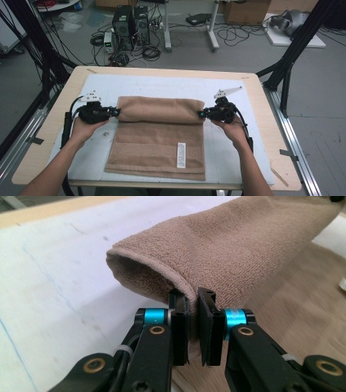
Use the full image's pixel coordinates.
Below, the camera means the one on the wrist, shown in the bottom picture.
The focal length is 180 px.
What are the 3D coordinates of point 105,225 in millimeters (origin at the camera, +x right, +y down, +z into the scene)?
(-106, -109, 278)

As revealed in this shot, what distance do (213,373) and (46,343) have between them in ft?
0.493

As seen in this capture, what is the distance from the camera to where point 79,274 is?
0.209 meters

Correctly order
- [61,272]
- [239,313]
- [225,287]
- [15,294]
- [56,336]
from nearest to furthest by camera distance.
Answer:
[239,313], [225,287], [56,336], [15,294], [61,272]

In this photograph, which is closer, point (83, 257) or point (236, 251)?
point (236, 251)

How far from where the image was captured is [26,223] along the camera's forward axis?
9.98 inches

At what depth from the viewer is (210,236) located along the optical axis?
175 mm

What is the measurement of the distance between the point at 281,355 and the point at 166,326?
0.149 feet

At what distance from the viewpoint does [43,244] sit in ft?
0.762

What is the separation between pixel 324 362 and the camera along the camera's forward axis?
57mm

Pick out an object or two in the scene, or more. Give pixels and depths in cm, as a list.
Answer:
- mat (300, 310): 21.7 cm

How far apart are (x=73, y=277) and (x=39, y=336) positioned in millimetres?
74

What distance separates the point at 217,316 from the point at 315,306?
220 mm

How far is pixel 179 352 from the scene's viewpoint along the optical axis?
0.081 meters

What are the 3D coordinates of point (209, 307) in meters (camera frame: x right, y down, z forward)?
(0.017, 0.006, 0.085)

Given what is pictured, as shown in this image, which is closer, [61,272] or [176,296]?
[176,296]

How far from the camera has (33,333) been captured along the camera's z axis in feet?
0.522

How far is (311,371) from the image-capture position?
0.055m
